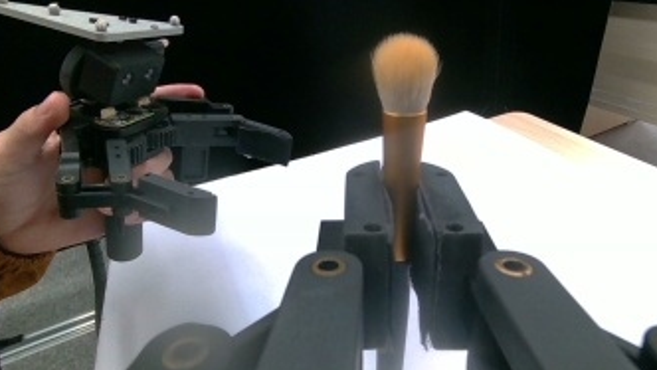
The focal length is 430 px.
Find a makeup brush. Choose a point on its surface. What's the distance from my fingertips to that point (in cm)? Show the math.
Where the fingertips would meet: pixel (393, 196), depth ≈ 11.2 cm
Makeup brush: pixel (404, 58), depth ≈ 8.1 cm
Ahead = object depth - fingertip depth = 8.1 - 11.2 = -3.1 cm
Right of the fingertips ≈ 0.0 cm
Down from the fingertips ≈ -2.8 cm
Distance = √(ahead² + right² + down²) = √((-3.1)² + 0.0² + (-2.8)²) = 4.2 cm
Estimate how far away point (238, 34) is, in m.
1.082
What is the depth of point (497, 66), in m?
1.501
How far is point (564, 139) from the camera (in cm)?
58.6
